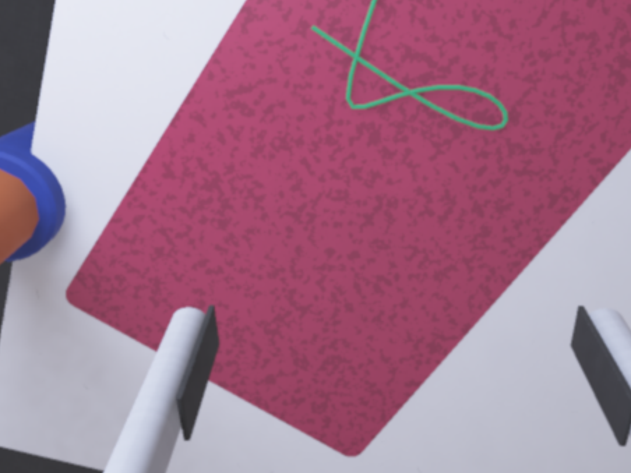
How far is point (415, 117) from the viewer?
17.30 inches

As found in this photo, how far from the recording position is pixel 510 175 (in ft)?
1.498

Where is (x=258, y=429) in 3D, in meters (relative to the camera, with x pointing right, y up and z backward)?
(-0.052, -0.176, -0.554)

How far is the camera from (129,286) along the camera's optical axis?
496mm

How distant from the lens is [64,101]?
17.19 inches

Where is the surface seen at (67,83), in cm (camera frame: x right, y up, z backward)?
(-18.3, 11.3, -43.1)

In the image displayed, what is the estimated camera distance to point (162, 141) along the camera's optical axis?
17.63 inches

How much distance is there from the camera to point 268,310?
0.505 metres

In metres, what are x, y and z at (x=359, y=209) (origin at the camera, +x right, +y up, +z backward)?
(0.035, 0.022, -0.469)

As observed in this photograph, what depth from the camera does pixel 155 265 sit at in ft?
1.604

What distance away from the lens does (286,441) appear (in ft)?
1.835

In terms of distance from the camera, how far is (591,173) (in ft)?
1.496
